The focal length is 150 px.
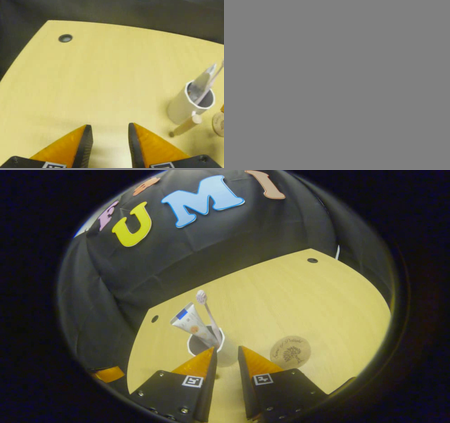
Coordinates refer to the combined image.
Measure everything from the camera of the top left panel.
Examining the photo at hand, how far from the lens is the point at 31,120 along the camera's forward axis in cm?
30.4

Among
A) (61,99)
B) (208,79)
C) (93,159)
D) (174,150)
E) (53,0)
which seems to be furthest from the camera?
(53,0)

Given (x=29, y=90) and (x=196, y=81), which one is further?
(x=29, y=90)

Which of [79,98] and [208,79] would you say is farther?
[79,98]

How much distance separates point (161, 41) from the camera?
55.6cm

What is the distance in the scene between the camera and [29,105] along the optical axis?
328 mm

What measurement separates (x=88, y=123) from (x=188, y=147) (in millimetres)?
250

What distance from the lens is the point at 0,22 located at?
59.8 cm

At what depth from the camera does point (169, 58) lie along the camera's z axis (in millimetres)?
491

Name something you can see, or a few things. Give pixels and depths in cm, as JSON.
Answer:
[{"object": "coaster", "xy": [223, 124], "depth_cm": 32.3}, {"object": "cup", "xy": [186, 104], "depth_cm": 26.9}]

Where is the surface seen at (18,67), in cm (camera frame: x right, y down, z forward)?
(-30.3, -5.1, 39.8)

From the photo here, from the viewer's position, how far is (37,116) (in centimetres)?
31.3

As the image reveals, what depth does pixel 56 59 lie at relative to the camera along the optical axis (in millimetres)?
439

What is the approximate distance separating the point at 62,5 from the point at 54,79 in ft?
1.448

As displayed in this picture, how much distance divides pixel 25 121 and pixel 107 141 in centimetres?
20.4

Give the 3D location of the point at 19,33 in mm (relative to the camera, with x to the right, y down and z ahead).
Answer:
(-545, -315, 673)

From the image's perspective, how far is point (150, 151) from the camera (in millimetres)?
103

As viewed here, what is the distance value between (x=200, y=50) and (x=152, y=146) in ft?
2.014
